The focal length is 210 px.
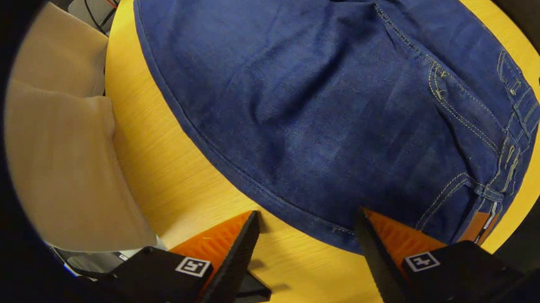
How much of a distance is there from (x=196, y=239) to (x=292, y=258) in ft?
0.249

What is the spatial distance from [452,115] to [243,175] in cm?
16.8

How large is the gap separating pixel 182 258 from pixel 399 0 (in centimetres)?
28.1

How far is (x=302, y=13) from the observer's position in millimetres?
136

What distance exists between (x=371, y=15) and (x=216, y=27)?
14.1 cm

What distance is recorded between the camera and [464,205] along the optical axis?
9.9 centimetres

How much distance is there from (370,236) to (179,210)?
15.0cm

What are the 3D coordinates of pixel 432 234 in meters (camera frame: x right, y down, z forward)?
(0.117, 0.078, 0.105)

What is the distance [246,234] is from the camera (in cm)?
11.8

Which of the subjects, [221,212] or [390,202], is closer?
[390,202]

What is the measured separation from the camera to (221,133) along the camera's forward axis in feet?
0.477

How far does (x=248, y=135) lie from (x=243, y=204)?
0.058 m

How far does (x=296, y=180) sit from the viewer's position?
13.5cm

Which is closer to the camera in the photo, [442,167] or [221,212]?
[442,167]

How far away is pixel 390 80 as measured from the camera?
12.0cm

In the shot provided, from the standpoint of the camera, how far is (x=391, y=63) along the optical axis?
0.120 metres

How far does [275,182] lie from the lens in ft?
0.451

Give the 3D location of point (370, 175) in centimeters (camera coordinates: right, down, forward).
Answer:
(6.6, 2.0, 12.3)

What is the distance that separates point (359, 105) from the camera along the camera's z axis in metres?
0.126

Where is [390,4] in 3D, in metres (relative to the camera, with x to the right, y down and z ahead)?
(0.106, -0.155, 0.115)
